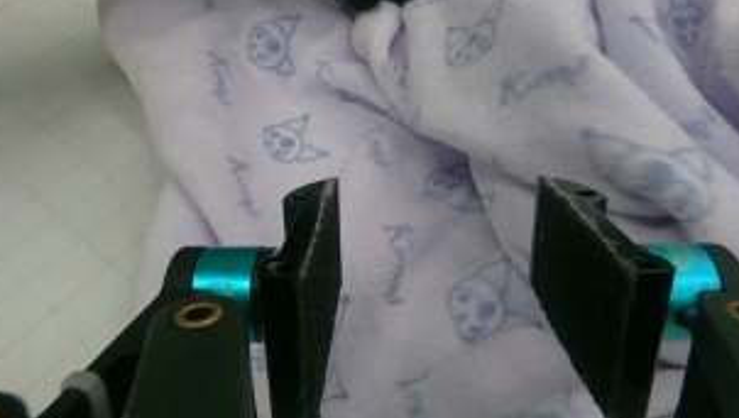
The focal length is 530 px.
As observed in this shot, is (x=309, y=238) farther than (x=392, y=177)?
No

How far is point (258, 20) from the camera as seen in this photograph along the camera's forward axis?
9.12 inches

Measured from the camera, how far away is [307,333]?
3.14 inches

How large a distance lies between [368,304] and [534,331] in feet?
0.168

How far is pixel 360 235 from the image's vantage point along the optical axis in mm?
184

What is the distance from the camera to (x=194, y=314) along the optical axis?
0.239 ft

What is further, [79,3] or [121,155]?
[79,3]

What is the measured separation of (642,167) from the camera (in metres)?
0.162

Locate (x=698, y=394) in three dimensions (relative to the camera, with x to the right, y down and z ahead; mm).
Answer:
(45, 25, 72)

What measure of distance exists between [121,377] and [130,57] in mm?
191

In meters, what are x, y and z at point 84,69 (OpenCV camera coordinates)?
(-0.147, -0.072, 0.276)

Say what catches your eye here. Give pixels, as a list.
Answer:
- towel (549, 67)

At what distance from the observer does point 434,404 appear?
15.0cm

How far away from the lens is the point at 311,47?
0.230 meters

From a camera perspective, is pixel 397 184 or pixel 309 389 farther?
pixel 397 184

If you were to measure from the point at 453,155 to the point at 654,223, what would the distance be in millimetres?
74

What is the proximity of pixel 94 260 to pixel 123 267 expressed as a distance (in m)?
0.013

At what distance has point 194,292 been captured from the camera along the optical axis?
8.1 centimetres
